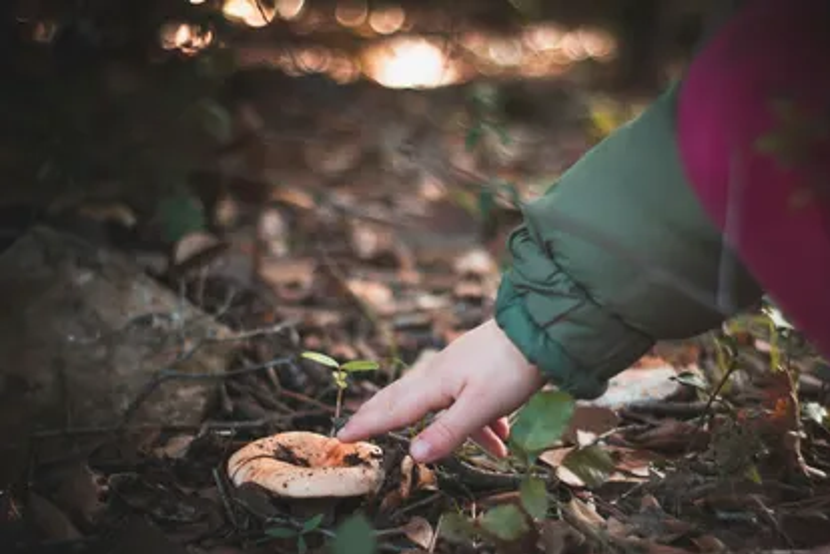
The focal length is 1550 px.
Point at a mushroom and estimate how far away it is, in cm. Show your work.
Pixel: (307, 466)
Edge pixels: (227, 462), (381, 470)
Size in pixels = sqrt((381 - 227)**2 + (470 - 462)**2) = 154 px
Real size ~ 8.2 cm
Depth = focal length * real size / size in pixels = 1550 * 8.2 / 154 = 82.5 cm
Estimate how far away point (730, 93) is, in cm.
71.3
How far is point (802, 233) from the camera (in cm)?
71.7
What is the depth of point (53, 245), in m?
1.048
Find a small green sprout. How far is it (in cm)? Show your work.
Pixel: (339, 376)
Edge pixels: (335, 360), (339, 428)
Size in pixels = sqrt((339 - 335)**2 + (428 - 360)**2) = 68 px
Real size ~ 3.8 cm
Depth = focal length * real size / size in pixels = 1550 * 3.8 / 68 = 86.6 cm
